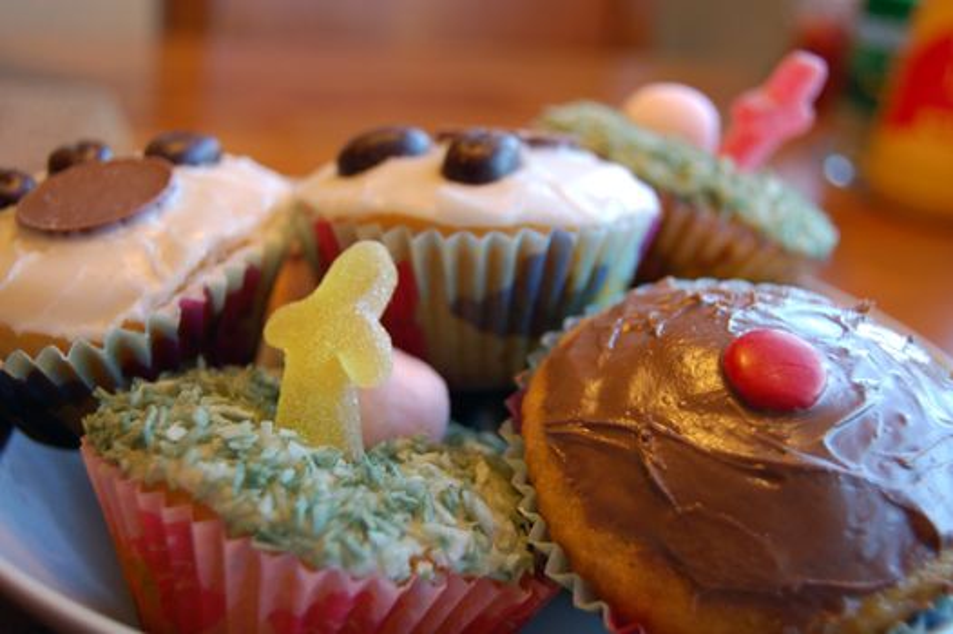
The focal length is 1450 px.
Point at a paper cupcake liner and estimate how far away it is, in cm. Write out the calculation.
Location: (488, 288)
Edges: (317, 270), (629, 281)
Size in the image = sqrt((629 - 317)^2 + (281 - 270)^2) = 312 px
Actual size: about 6.2 cm
Distance = focal length * actual size / size in the image = 1450 * 6.2 / 312 = 28.8 cm
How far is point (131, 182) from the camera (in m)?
0.263
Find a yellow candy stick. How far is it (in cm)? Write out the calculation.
Location: (336, 348)
Edges: (308, 442), (365, 241)
Size in the image = sqrt((365 - 308)^2 + (442 - 241)^2) = 209 px
Actual size: about 3.3 cm
Distance = focal length * actual size / size in the image = 1450 * 3.3 / 209 = 22.9 cm
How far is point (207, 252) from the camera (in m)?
0.264
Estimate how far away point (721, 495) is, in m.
0.218
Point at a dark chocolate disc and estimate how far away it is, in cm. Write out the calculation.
Location: (95, 194)
Edges: (17, 216), (171, 174)
Size in the image = sqrt((171 - 17)^2 + (216 - 174)^2) = 160 px
Actual size: about 2.9 cm
Distance = focal length * actual size / size in the image = 1450 * 2.9 / 160 = 26.3 cm
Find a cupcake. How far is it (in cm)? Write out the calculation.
Location: (482, 240)
Edges: (301, 214), (638, 258)
Size in the image = sqrt((638 - 301)^2 + (258 - 214)^2) = 340 px
Actual size: about 6.6 cm
Distance = focal length * actual size / size in the image = 1450 * 6.6 / 340 = 28.1 cm
